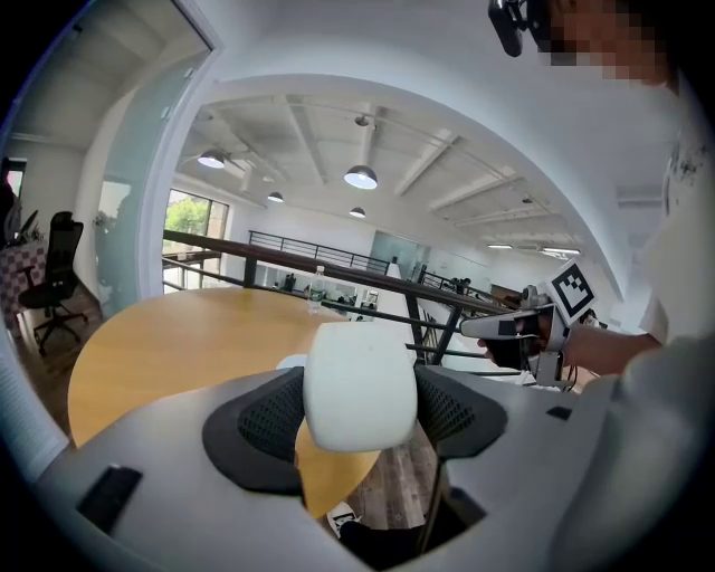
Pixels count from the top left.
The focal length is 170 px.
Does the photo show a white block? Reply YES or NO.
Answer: YES.
